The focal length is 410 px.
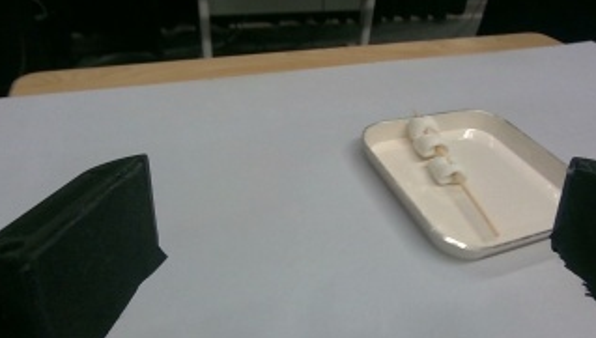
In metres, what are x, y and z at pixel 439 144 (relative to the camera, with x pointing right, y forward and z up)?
(0.124, 0.347, 0.021)

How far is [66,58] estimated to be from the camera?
172.5cm

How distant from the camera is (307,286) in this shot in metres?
0.243

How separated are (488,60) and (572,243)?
1.683ft

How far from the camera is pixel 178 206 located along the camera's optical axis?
29.1 cm

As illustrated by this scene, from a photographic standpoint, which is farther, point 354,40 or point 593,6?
point 354,40

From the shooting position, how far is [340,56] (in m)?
0.551

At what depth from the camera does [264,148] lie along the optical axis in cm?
35.0

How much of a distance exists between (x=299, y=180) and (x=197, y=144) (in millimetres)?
97

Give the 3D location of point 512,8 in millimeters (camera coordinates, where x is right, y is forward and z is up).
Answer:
(650, 1176, 486)

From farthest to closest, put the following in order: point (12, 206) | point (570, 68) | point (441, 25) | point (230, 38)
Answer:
point (441, 25)
point (230, 38)
point (570, 68)
point (12, 206)

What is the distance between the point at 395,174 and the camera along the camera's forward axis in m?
0.326

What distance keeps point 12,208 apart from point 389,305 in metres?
0.256

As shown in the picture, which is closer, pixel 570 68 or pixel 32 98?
pixel 32 98

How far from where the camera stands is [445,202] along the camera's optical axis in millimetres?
303

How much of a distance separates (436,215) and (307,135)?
0.136 m

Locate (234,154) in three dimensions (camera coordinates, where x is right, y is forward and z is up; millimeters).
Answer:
(-53, 341, 13)

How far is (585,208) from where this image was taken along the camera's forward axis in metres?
0.077

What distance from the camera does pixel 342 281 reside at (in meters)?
0.247

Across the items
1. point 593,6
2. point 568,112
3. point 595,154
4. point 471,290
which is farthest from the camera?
point 593,6

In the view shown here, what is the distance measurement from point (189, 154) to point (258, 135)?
6.3 centimetres

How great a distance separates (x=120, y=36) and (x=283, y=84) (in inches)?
60.67

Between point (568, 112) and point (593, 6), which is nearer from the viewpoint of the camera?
point (568, 112)
